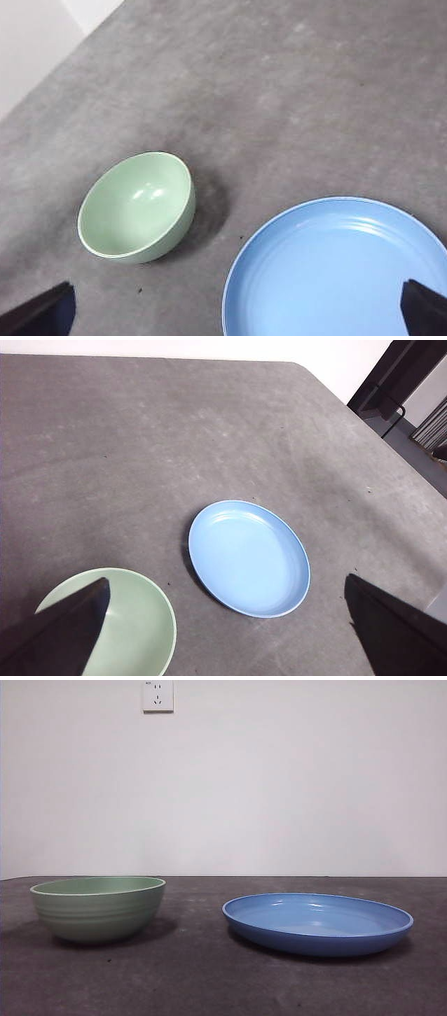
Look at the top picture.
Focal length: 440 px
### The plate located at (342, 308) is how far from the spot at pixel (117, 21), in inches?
~27.7 inches.

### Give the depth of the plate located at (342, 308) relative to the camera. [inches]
~15.1 inches.

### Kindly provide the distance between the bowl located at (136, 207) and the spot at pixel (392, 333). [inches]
~12.5 inches.

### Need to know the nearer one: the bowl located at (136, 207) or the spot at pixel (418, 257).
The spot at pixel (418, 257).

